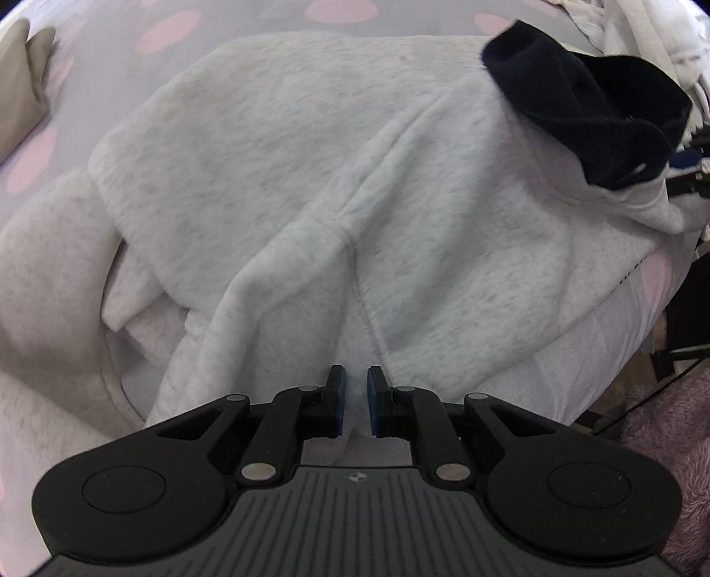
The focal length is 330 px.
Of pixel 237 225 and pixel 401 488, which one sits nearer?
pixel 401 488

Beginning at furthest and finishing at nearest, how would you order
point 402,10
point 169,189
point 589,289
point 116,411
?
point 402,10 > point 589,289 > point 116,411 > point 169,189

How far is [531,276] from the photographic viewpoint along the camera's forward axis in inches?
5.87

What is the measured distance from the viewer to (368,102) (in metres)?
0.138

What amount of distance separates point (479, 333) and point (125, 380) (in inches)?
7.49

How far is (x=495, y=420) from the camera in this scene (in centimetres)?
7.7

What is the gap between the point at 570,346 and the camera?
178 mm

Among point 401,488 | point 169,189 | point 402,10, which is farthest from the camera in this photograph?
point 402,10

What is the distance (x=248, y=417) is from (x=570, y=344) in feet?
0.625

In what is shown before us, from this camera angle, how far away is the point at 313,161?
0.443ft

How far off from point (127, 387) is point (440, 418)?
0.167m

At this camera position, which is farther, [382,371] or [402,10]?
[402,10]

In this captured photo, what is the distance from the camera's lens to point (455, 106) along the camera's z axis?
0.133 m

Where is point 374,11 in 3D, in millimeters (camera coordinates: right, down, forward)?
(16, -273, 232)

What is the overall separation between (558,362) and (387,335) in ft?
0.394

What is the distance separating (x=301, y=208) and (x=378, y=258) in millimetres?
38

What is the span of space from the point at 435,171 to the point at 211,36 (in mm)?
256

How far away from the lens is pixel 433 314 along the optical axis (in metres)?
0.145

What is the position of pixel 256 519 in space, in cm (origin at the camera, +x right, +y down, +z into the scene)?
(-1.7, 3.8, 4.5)

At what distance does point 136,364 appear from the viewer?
15.0 cm

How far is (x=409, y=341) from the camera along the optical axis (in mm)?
142

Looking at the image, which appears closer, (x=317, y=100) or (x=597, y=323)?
(x=317, y=100)

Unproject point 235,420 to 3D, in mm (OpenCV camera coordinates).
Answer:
(-33, 34, 79)
